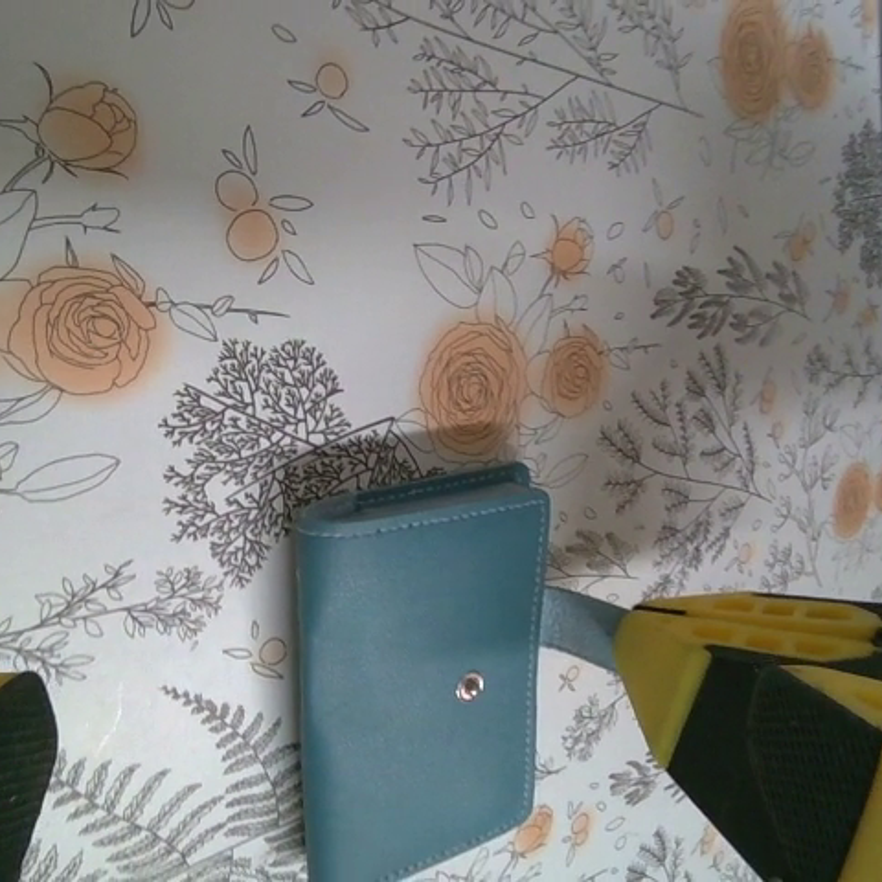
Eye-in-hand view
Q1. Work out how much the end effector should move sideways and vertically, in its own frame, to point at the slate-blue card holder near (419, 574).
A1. 0.6 cm to the right / 3.5 cm down

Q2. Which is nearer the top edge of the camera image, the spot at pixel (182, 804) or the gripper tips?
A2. the gripper tips

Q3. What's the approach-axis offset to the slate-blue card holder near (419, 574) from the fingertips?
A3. 7.6 cm

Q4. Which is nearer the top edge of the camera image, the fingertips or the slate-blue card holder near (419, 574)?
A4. the slate-blue card holder near (419, 574)

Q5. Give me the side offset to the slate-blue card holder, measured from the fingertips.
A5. 0.6 cm to the right

